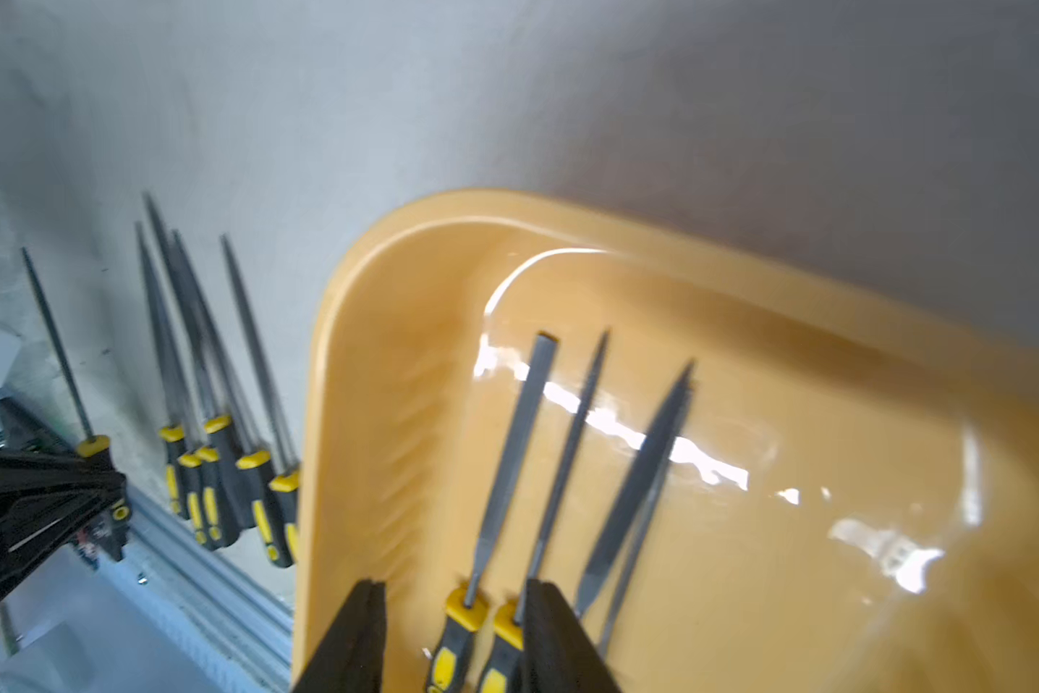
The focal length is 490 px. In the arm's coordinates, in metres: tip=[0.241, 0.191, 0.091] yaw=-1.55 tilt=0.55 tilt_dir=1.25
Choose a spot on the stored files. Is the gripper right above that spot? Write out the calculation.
Stored files: at (507, 463)
Where the gripper would land: (576, 442)
Offset right in the image ≈ -0.024 m
Offset up in the image ≈ -0.014 m
Image right, in the arm's axes = (cos(yaw), sin(yaw)) = (cos(-1.55), sin(-1.55)) = (0.021, -1.000)
Image up, in the arm's axes = (-sin(yaw), cos(yaw)) = (1.000, 0.021)
Move = offset right · image right + offset up · image up = -0.024 · (0.021, -1.000) + (-0.014) · (1.000, 0.021) = (-0.015, 0.024) m
New position = tip + move = (0.241, 0.191) + (-0.015, 0.024) = (0.226, 0.215) m
Distance to move = √((-0.015)² + 0.024²) = 0.028 m
Lined up (within 0.02 m)? 0.028 ≥ 0.02, so no
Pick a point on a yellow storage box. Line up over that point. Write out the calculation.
Yellow storage box: at (894, 447)
Where the gripper would land: (576, 442)
Offset right in the image ≈ 0.077 m
Offset up in the image ≈ 0.018 m
Image right, in the arm's axes = (cos(yaw), sin(yaw)) = (cos(-1.55), sin(-1.55)) = (0.021, -1.000)
Image up, in the arm's axes = (-sin(yaw), cos(yaw)) = (1.000, 0.021)
Move = offset right · image right + offset up · image up = 0.077 · (0.021, -1.000) + 0.018 · (1.000, 0.021) = (0.020, -0.077) m
New position = tip + move = (0.241, 0.191) + (0.020, -0.077) = (0.261, 0.114) m
Distance to move = √(0.020² + (-0.077)²) = 0.080 m
Lined up before the move (within 0.02 m)? 0.080 ≥ 0.02, so no
